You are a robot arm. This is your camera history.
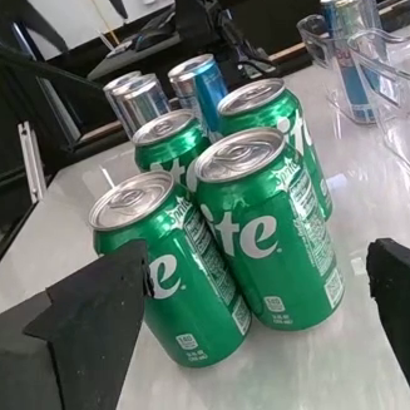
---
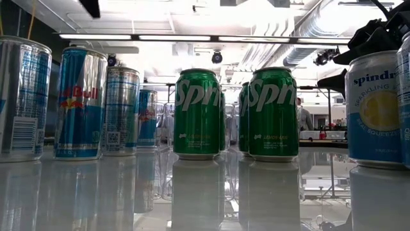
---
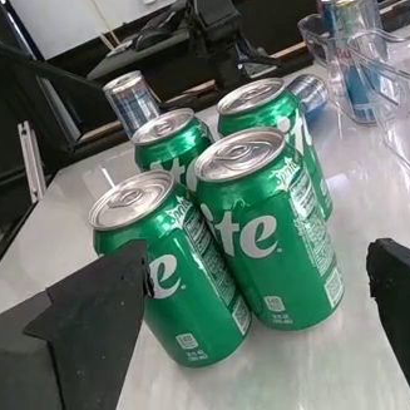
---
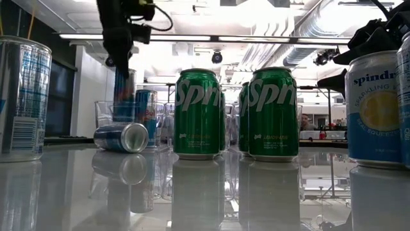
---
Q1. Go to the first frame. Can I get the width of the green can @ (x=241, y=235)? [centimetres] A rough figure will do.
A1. 6

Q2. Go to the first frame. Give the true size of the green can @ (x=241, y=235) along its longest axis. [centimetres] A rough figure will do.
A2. 13

